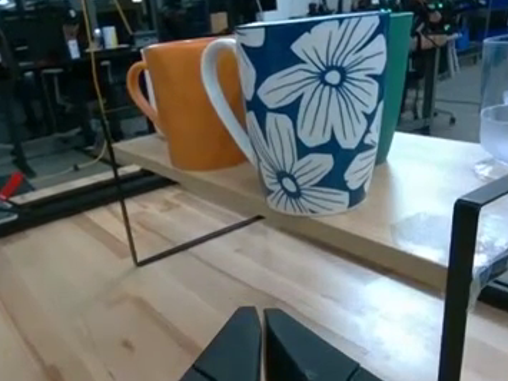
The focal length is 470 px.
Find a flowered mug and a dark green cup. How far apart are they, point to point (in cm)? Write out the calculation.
Flowered mug: at (309, 58), depth: about 22.6 cm
Dark green cup: at (402, 19), depth: about 27.4 cm
Difference in the image plane: about 7.7 cm
Depth difference = 27.4 - 22.6 = 4.8 cm
Distance = sqrt(difference in the image plane^2 + depth difference^2) = sqrt(7.7^2 + 4.8^2) = 9.1 cm
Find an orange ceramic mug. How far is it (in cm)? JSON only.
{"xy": [205, 149], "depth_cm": 37.1}
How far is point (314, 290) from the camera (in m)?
0.473
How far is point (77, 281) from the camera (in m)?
0.542
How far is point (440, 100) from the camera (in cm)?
456.7
